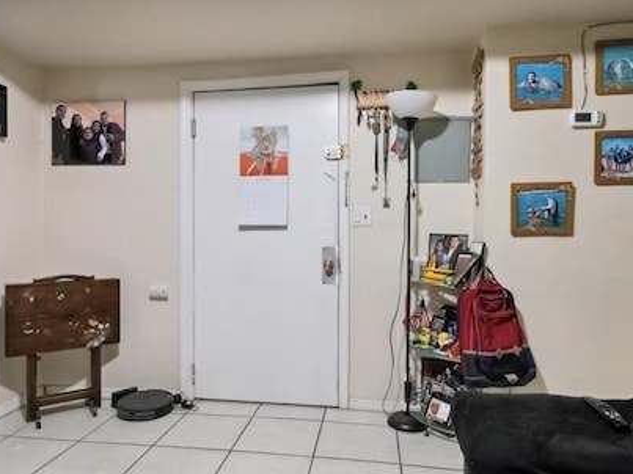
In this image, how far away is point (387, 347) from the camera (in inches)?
110

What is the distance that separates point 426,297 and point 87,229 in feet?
7.10

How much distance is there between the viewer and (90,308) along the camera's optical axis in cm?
267

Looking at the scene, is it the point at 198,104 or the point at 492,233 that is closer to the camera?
the point at 492,233

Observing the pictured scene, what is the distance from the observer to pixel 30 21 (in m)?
2.28

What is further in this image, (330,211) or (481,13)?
(330,211)

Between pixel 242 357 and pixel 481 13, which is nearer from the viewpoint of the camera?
pixel 481 13

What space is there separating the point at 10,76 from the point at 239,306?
1.92 meters

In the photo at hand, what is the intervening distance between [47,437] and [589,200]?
300 cm

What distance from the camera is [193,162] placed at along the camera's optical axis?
9.47ft

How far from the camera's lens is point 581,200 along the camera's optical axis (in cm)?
230

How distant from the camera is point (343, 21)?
7.53 feet

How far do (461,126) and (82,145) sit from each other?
235cm

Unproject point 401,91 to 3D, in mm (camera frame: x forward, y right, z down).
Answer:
(2480, 449, -774)

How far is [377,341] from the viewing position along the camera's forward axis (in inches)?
110

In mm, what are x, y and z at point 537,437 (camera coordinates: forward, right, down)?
(1199, 560, 506)

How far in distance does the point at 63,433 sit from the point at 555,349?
2576 millimetres

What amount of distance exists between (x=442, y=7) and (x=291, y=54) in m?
0.94

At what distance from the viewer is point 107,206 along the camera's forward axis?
295cm

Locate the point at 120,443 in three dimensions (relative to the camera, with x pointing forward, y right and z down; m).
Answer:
(2.36, -1.00, 1.04)

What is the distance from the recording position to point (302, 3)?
2115 millimetres
